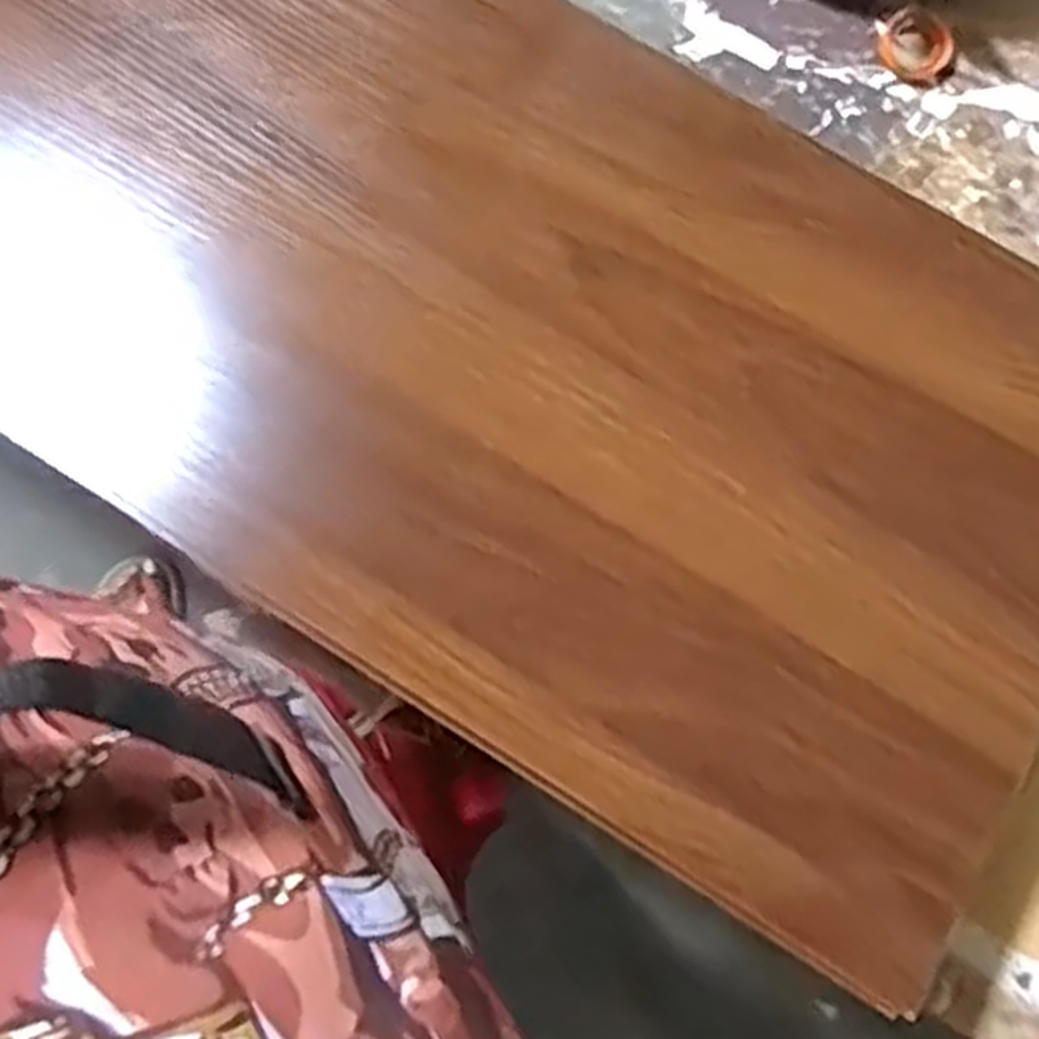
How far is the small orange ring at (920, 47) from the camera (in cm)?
64.1
